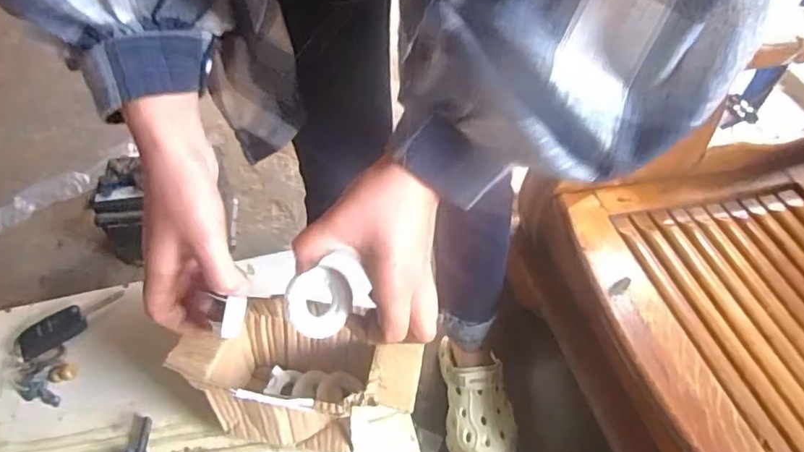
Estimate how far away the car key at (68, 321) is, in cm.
60.4
